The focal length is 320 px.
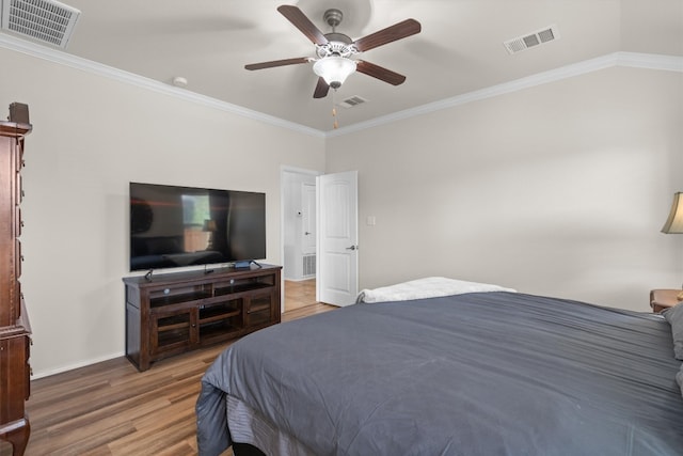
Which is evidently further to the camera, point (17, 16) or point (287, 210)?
point (287, 210)

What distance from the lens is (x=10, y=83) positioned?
2.53 metres

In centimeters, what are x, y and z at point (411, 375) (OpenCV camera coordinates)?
(23, 49, 107)

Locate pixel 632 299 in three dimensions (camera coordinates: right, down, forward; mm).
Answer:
(2458, 604, 2734)

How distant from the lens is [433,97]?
369 cm

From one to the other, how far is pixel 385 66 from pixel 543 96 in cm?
159

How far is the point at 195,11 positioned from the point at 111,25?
688mm

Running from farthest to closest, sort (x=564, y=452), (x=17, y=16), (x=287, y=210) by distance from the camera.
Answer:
(x=287, y=210), (x=17, y=16), (x=564, y=452)

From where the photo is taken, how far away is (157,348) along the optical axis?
2.82 m

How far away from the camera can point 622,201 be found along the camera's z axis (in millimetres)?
2762

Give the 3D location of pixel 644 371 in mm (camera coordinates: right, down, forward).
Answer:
(1030, 487, 1102)

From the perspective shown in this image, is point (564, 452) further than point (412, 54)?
No

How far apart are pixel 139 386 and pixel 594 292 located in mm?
3900

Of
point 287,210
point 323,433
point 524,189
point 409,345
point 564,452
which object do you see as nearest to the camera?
point 564,452

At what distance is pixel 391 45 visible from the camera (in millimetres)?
2586

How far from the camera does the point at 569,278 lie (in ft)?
9.84

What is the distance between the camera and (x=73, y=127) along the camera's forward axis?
9.22 feet

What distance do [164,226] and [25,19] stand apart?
1.76m

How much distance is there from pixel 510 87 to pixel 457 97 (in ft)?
1.81

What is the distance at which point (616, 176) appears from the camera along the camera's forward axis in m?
2.79

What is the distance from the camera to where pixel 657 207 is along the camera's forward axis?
2.63m

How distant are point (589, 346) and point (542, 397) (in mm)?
596

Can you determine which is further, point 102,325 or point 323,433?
point 102,325
